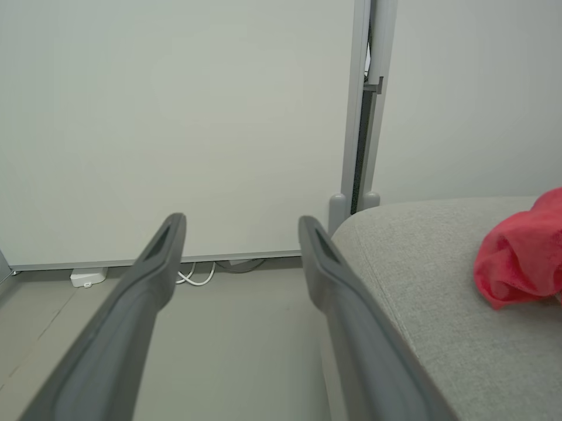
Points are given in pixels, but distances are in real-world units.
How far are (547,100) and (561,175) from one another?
215mm

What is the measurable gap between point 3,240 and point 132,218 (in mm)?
388

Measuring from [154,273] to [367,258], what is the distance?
320mm

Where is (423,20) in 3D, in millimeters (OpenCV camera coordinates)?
(267, -359, 557)

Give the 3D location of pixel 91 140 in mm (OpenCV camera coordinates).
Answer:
(-425, -158, 590)

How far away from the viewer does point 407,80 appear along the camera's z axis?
61.0 cm

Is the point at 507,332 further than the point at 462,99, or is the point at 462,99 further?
the point at 462,99

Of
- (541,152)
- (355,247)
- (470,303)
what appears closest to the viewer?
(470,303)

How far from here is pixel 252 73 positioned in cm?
56.8

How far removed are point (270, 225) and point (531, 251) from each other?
0.572m

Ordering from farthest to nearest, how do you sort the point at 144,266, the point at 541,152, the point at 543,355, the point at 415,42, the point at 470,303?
the point at 541,152
the point at 415,42
the point at 470,303
the point at 543,355
the point at 144,266

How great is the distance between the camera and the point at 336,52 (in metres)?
0.570

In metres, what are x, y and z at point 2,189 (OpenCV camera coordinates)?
(-0.695, -0.052, 0.619)

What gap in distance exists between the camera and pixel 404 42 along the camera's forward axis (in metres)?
0.573

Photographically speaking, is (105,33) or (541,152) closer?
(105,33)

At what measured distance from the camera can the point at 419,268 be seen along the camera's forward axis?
0.314 m

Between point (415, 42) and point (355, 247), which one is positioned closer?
point (355, 247)

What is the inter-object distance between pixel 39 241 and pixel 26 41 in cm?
49.9

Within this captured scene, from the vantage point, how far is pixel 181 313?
69.5 centimetres

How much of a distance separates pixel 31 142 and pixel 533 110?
3.682 ft

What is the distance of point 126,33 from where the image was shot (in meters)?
0.505

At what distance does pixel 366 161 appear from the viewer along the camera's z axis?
69.0 cm

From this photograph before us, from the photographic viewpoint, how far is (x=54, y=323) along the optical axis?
0.653 meters
